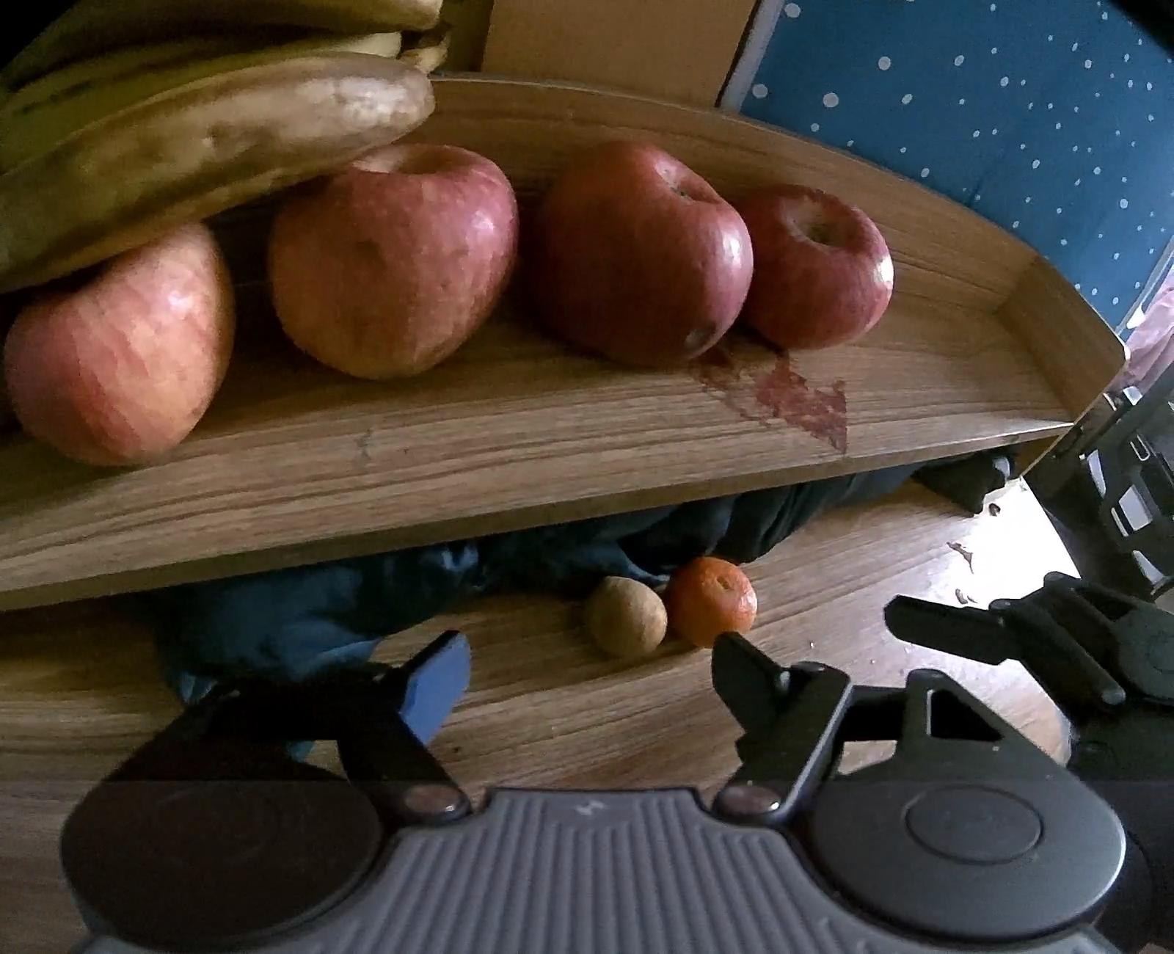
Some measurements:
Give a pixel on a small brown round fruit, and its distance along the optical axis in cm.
<626, 615>, 17 centimetres
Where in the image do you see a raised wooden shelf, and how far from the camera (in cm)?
<514, 456>, 14 centimetres
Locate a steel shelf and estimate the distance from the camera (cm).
I can't answer that: there isn't a steel shelf in the photo.
